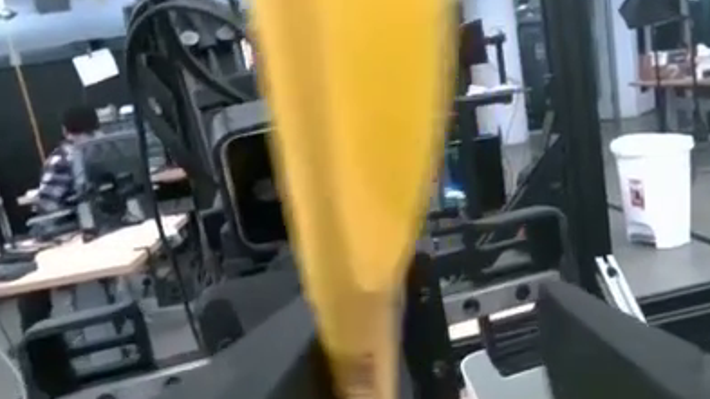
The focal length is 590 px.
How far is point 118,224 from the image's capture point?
2.35 meters

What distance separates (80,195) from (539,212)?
243.8 cm

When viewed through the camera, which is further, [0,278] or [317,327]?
[0,278]

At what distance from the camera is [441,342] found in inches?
7.24

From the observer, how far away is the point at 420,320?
0.18 metres

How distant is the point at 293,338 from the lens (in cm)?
8.1

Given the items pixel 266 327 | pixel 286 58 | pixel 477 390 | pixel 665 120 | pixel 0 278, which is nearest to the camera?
pixel 286 58

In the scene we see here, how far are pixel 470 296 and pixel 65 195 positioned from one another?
8.153 feet

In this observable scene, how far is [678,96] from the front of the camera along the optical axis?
13.630 ft

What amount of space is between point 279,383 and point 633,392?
44mm

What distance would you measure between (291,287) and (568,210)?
1.526 ft

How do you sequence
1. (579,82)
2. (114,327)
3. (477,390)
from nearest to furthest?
(114,327) → (477,390) → (579,82)

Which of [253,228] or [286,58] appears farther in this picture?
[253,228]

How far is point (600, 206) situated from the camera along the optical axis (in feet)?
1.92

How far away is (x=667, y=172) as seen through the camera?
3289 millimetres

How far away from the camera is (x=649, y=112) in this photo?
420.0 cm

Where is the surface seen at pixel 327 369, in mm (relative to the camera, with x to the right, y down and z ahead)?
(-4, 27, 91)

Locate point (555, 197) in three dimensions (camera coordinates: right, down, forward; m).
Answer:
(0.206, -0.002, 0.589)

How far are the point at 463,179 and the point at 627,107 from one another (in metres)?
1.43

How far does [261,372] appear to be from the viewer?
2.81 inches

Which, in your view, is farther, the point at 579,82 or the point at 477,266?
the point at 579,82

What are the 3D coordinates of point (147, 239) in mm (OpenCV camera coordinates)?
(-711, 138, 2054)

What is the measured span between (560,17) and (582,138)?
0.12 metres
